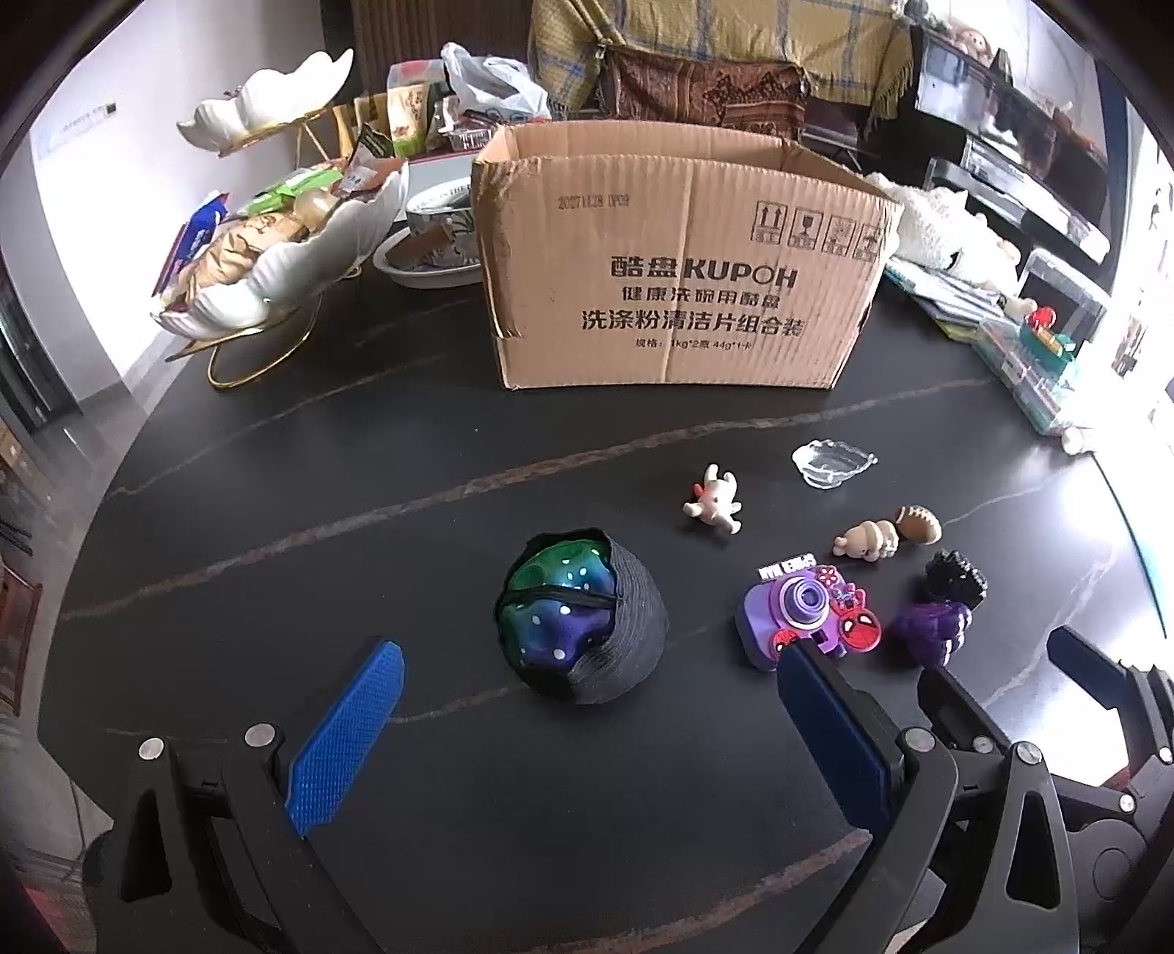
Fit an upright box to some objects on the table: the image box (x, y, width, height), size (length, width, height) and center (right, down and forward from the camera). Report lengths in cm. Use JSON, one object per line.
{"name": "beige toy figurine", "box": [833, 520, 66, 42], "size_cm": [3.3, 1.8, 2.0], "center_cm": [14.6, 3.4, 20.5]}
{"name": "white toy figurine", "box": [683, 464, 59, 70], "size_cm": [3.7, 2.8, 1.7], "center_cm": [6.8, 1.1, 22.8]}
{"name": "clear plastic dish", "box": [792, 440, 86, 49], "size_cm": [5.7, 2.1, 1.8], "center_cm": [14.4, -0.8, 24.0]}

